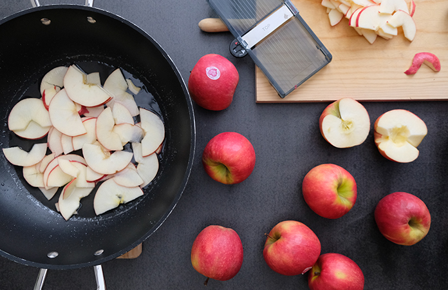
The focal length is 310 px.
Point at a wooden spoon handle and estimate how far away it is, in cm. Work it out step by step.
Position in the image: (212, 25)
Opposite edges: (199, 24), (228, 28)
Size in pixels = sqrt((228 - 199)^2 + (28 - 24)^2) = 29 px
Physical size: about 4.2 cm
Depth = focal length * physical size / size in pixels = 310 * 4.2 / 29 = 44.9 cm
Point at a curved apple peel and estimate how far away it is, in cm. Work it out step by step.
Position in the image: (425, 60)
Opposite edges: (404, 72), (438, 58)
Size in pixels = sqrt((438 - 404)^2 + (72 - 58)^2) = 37 px
Physical size: about 5.0 cm
Depth = focal length * physical size / size in pixels = 310 * 5.0 / 37 = 41.9 cm
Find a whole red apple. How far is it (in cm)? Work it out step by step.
Position in the image: (291, 248)
Opposite edges: (264, 256), (318, 239)
Size in pixels = sqrt((318 - 264)^2 + (256 - 239)^2) = 57 px
Physical size: about 7.3 cm
Depth = focal length * physical size / size in pixels = 310 * 7.3 / 57 = 39.7 cm
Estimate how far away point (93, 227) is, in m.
0.424
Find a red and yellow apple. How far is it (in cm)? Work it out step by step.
Position in the image: (217, 253)
Opposite edges: (214, 225), (220, 280)
Size in pixels = sqrt((220 - 214)^2 + (280 - 225)^2) = 55 px
Physical size: about 7.2 cm
Depth = focal length * physical size / size in pixels = 310 * 7.2 / 55 = 40.6 cm
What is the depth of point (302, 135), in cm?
44.6
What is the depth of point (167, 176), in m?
0.423
